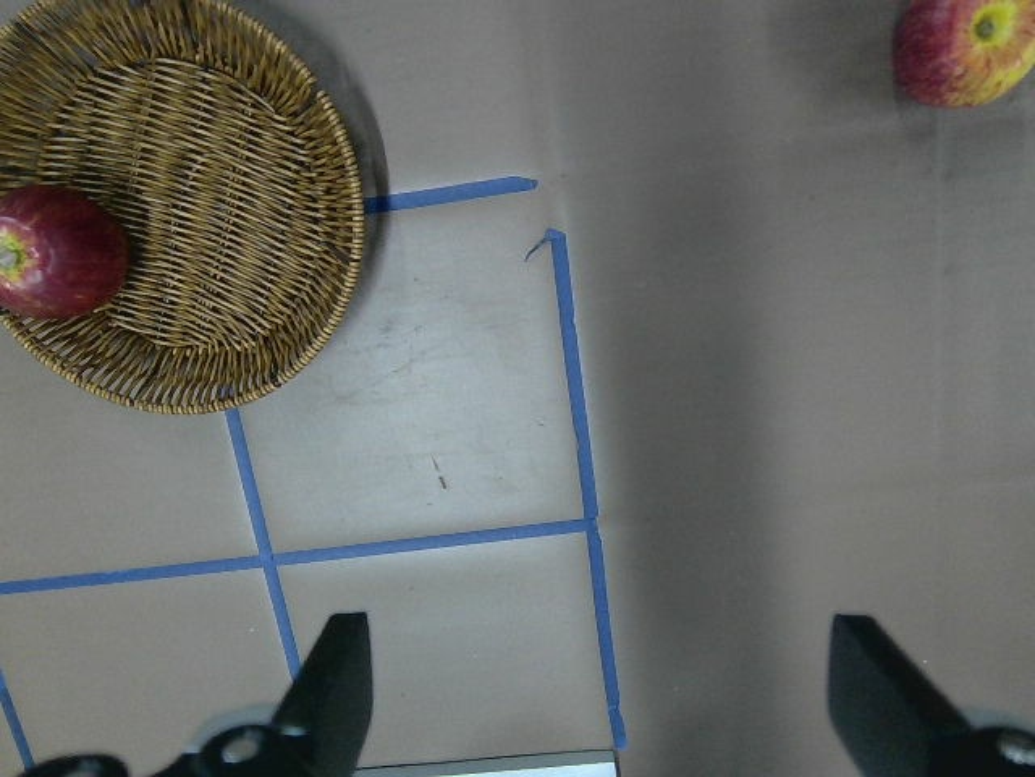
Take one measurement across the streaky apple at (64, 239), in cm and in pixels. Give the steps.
Physical size ≈ 7.5 cm
Edges: (64, 188), (64, 318)
Size in pixels = 318 - 188 = 130 px
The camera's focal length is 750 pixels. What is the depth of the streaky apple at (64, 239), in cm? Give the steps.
Depth = focal length × physical size / size in pixels = 750 × 7.5 / 130 = 43.3 cm
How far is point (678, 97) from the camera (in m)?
0.45
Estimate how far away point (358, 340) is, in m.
0.50
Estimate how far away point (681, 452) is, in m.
0.51
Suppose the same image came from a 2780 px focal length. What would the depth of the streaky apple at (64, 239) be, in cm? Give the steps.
Depth = focal length × physical size / size in pixels = 2780 × 7.5 / 130 = 160.4 cm
